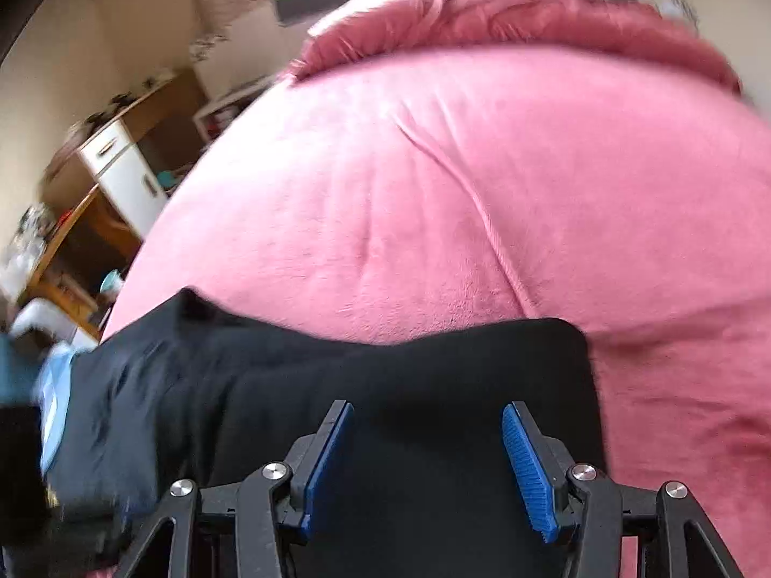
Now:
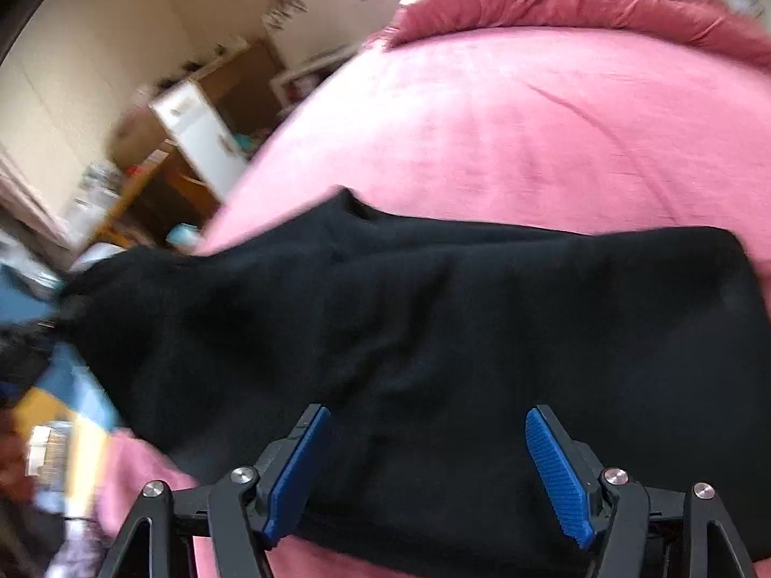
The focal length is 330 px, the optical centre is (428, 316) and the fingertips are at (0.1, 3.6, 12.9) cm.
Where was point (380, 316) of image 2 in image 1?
[189, 440]
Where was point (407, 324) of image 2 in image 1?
[202, 447]
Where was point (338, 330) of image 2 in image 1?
[164, 455]
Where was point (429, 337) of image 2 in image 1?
[218, 455]
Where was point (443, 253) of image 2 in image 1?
[228, 378]
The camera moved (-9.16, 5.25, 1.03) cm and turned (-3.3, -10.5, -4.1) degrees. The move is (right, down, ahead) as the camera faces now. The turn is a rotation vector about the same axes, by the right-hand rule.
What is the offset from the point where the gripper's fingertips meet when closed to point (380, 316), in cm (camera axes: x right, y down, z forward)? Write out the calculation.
Same point in image 1: (189, 440)
Lens distortion: too large to triangulate
Estimated depth ≈ 17.6 cm
Right of the camera = (x - centre x) * depth / focal length = (380 - 428) * 17.6 / 330 = -2.6 cm
Down from the camera = (y - centre y) * depth / focal length = (316 - 316) * 17.6 / 330 = 0.0 cm
From the fingertips = (right, down, depth) - fingertips = (-2.6, 0.0, 17.6) - (0.1, 3.6, 12.9) = (-2.7, -3.6, 4.7) cm
Would closing now pinch that exact spot? no
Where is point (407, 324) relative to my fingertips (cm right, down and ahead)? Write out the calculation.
Same point in image 1: (202, 447)
Lens distortion: too large to triangulate
Estimated depth ≈ 17.1 cm
Right of the camera = (x - centre x) * depth / focal length = (407 - 428) * 17.1 / 330 = -1.1 cm
Down from the camera = (y - centre y) * depth / focal length = (324 - 316) * 17.1 / 330 = 0.4 cm
From the fingertips = (right, down, depth) - fingertips = (-1.1, 0.4, 17.1) - (0.1, 3.6, 12.9) = (-1.2, -3.2, 4.2) cm
Would closing now pinch that exact spot? no
